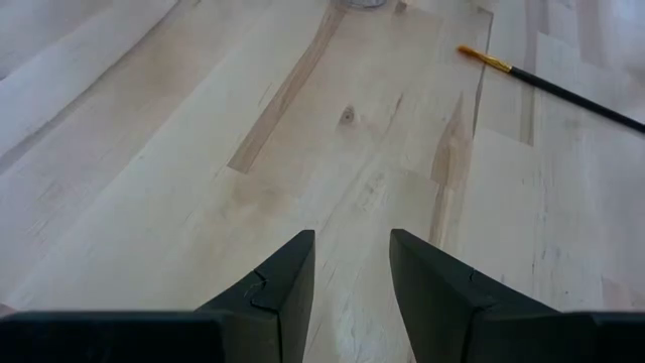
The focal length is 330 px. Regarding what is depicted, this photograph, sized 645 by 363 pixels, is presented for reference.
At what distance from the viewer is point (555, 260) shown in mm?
182

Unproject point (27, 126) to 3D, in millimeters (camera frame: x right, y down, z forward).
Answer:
(-151, -30, 164)

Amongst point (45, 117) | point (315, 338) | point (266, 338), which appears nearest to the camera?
point (266, 338)

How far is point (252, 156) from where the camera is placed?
180 mm

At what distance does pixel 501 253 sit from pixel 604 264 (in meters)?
0.066

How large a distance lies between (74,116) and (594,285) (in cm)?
29.8

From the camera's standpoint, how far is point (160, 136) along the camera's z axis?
175 millimetres

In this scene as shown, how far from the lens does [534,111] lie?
0.245 m

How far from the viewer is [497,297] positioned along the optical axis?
0.062m

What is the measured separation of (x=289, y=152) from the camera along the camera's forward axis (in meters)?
0.185

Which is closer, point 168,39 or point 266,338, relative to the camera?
point 266,338

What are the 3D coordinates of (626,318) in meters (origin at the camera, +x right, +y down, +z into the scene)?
(0.032, 0.014, 0.035)

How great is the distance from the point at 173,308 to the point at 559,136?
0.884ft

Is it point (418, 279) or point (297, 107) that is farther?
point (297, 107)

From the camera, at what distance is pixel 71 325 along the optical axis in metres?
0.034

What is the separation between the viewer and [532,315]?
47 mm
